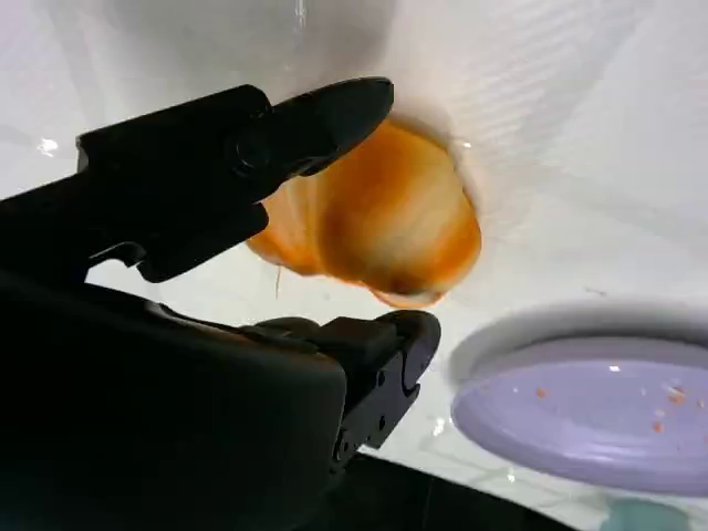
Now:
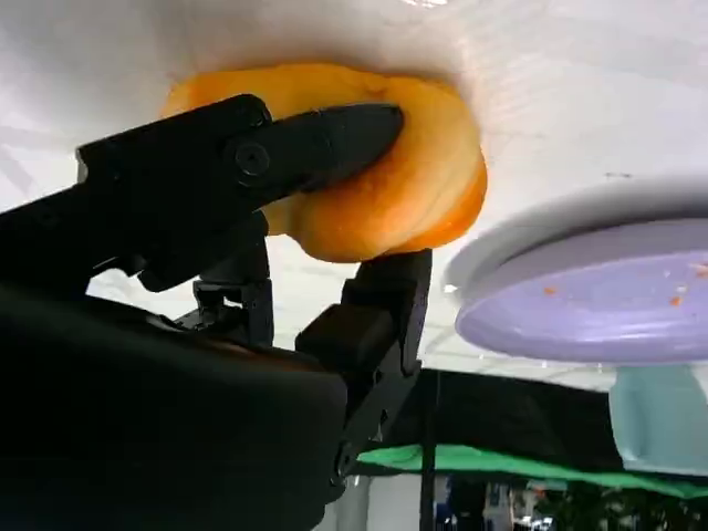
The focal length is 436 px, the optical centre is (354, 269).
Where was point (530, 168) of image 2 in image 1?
[525, 274]
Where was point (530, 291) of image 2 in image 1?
[522, 392]
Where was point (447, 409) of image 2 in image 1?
[431, 528]
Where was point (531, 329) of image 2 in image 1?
[521, 433]
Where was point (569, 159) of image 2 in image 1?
[555, 272]
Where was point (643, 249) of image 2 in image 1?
[611, 355]
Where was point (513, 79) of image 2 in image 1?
[515, 205]
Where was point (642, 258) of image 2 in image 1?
[609, 362]
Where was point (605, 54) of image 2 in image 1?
[578, 200]
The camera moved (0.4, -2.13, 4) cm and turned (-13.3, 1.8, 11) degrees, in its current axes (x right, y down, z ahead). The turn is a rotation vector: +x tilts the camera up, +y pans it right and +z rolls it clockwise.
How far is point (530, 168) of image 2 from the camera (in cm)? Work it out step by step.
In image 1: (525, 274)
Lens distortion: small
With the camera's turn undone = (525, 274) rotated by (13.3, -1.8, -11) degrees = (503, 140)
Disparity in y = 140 − 168 = -28 px
Pixels from centre = 140 − 269 = -129 px
Depth = (focal length × move down − pixels from centre × move ahead) / disparity = (436 × (-2.13) − (-129) × 4) / (-28) = (-928.68 − (-516)) / (-28) = -412.68 / (-28) = 14.7 cm
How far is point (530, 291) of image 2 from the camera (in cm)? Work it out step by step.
In image 1: (522, 392)
Lens distortion: small
With the camera's turn undone = (522, 392) rotated by (13.3, -1.8, -11) degrees = (512, 256)
Disparity in y = 256 − 291 = -35 px
Pixels from centre = 256 − 269 = -13 px
Depth = (focal length × move down − pixels from centre × move ahead) / disparity = (436 × (-2.13) − (-13) × 4) / (-35) = (-928.68 − (-52)) / (-35) = -876.68 / (-35) = 25.0 cm
